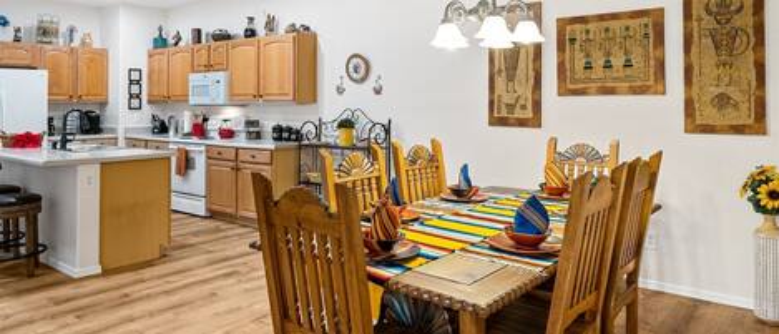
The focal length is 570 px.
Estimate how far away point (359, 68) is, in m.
5.59
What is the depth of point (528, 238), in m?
1.99
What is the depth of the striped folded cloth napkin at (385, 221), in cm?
189.8
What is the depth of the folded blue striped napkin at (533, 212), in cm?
200.4
